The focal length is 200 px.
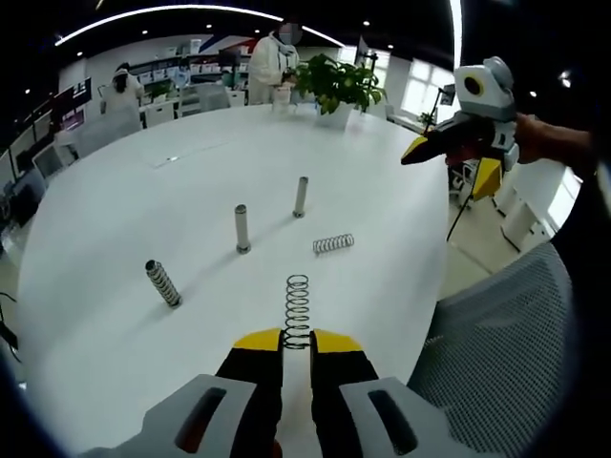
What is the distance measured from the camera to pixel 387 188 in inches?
15.76

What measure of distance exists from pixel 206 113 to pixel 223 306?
1100 mm

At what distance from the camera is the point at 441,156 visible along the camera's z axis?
2.956 feet

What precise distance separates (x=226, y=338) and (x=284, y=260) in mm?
107

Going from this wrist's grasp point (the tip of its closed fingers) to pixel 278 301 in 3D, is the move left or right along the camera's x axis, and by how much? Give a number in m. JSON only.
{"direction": "left", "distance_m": 0.025}

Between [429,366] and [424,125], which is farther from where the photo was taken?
[424,125]

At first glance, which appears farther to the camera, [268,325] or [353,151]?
[353,151]

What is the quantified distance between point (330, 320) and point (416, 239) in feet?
0.672

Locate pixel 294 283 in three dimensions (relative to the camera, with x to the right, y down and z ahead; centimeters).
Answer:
(-0.6, 4.7, 20.2)

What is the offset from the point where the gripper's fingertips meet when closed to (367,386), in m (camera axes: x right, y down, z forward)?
(0.019, -0.009, -0.064)

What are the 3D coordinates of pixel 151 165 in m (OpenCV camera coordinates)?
(-0.359, -0.175, 0.366)

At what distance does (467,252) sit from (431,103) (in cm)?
416.0

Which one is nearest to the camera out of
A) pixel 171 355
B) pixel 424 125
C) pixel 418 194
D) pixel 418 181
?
pixel 171 355

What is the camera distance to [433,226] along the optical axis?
32.4 cm

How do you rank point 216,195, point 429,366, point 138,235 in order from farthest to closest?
point 216,195 → point 138,235 → point 429,366

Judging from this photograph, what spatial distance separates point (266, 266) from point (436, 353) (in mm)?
219

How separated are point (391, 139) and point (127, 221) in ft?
3.418

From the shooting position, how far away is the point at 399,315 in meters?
0.188

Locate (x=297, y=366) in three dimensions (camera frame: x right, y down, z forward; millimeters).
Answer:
(-2, 107, 144)

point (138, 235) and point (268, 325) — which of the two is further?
point (138, 235)

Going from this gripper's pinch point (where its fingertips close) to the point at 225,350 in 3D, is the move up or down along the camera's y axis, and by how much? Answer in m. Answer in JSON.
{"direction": "down", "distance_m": 0.037}

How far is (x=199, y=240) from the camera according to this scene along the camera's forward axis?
0.743ft

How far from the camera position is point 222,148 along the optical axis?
450 mm

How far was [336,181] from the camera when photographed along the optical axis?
0.379 meters

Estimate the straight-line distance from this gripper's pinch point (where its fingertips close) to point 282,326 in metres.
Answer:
0.060

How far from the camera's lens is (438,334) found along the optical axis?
17.4 cm

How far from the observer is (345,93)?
0.610 meters
